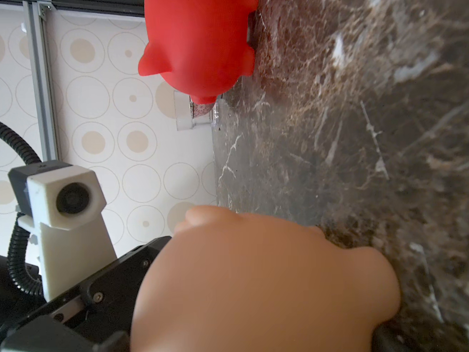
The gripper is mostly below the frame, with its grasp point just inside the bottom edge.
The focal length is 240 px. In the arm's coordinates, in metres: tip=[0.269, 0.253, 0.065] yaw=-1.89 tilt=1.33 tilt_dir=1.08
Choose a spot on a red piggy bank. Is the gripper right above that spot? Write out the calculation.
Red piggy bank: pixel (198, 50)
Where the gripper would land: (251, 342)
Gap right in the image ≈ -0.176 m
Gap up in the image ≈ 0.138 m
Image right, in the arm's axes = (cos(yaw), sin(yaw)) = (cos(-1.89), sin(-1.89)) = (-0.314, -0.949)
Image up, in the arm's axes = (-sin(yaw), cos(yaw)) = (0.949, -0.314)
Move = gap right * image right + gap up * image up = -0.176 * (-0.314, -0.949) + 0.138 * (0.949, -0.314) = (0.186, 0.124) m
Goal = tip + move = (0.269, 0.253) + (0.186, 0.124) = (0.455, 0.377) m
Distance to move = sqrt(0.186^2 + 0.124^2) = 0.224 m
Lined up (within 0.02 m)? 0.224 >= 0.02, so no
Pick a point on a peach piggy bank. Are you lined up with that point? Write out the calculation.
Peach piggy bank: pixel (290, 316)
Where the gripper would land: (251, 342)
Gap right in the image ≈ 0.011 m
Gap up in the image ≈ 0.020 m
Image right, in the arm's axes = (cos(yaw), sin(yaw)) = (cos(-1.89), sin(-1.89)) = (-0.314, -0.949)
Image up, in the arm's axes = (-sin(yaw), cos(yaw)) = (0.949, -0.314)
Move = gap right * image right + gap up * image up = 0.011 * (-0.314, -0.949) + 0.020 * (0.949, -0.314) = (0.016, -0.017) m
Goal = tip + move = (0.269, 0.253) + (0.016, -0.017) = (0.285, 0.236) m
Distance to move = sqrt(0.016^2 + (-0.017)^2) = 0.023 m
Lined up (within 0.02 m)? 0.023 >= 0.02, so no
